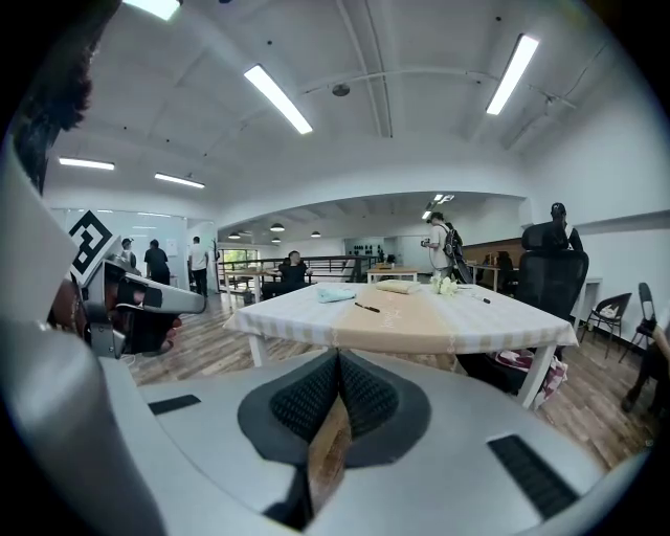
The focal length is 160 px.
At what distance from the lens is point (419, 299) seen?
70.3 cm

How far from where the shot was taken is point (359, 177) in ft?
9.995

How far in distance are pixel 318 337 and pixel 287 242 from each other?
6231mm

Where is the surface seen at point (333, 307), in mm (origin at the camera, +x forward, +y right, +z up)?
(663, -19, -151)

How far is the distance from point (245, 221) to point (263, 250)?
75.27 inches

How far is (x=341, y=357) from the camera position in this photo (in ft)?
0.322

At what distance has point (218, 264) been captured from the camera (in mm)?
4687

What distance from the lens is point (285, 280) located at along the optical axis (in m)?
2.529

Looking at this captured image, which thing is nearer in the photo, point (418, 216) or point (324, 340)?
point (324, 340)

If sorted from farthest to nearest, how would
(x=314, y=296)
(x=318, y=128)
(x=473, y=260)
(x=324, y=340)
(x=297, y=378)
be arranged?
(x=473, y=260) > (x=318, y=128) > (x=314, y=296) > (x=324, y=340) > (x=297, y=378)

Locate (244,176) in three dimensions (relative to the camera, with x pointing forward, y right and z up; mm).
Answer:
(3870, -2765, 2832)

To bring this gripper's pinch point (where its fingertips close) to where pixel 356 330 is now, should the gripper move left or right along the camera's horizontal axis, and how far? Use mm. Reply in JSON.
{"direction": "right", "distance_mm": 60}

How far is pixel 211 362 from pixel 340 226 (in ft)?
17.347

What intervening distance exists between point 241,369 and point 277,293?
121.8 centimetres

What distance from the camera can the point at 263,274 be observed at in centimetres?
281.8

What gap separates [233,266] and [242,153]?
3444 mm

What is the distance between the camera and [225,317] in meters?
2.679

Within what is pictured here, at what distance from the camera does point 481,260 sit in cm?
381.1

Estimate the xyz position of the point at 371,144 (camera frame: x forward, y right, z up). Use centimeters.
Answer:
(282.5, 71.6, 272.8)

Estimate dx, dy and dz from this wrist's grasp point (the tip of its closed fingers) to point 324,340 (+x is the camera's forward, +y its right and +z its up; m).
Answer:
(0.354, -0.035, -0.158)

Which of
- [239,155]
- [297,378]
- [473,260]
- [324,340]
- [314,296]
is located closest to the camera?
[297,378]

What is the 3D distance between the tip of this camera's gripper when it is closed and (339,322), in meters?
0.393

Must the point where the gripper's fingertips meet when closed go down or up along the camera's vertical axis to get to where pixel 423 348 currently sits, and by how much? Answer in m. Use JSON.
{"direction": "down", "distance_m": 0.148}

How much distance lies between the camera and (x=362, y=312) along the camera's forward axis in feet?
1.895

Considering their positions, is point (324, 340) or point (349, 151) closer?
point (324, 340)

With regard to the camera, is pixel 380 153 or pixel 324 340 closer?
pixel 324 340

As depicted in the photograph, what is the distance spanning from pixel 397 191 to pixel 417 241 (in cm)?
276.5
